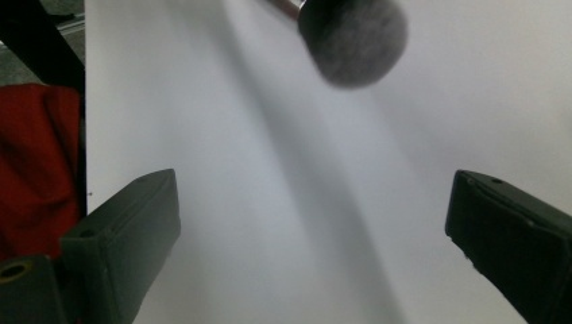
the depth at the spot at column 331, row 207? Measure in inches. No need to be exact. 7in.
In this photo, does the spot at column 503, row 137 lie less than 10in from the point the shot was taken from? Yes.
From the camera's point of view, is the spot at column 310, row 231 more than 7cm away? Yes.
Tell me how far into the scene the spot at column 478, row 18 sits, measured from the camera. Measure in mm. 206mm.
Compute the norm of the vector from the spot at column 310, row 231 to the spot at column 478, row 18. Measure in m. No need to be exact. 0.19m.
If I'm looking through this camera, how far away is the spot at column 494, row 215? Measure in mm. 76mm.
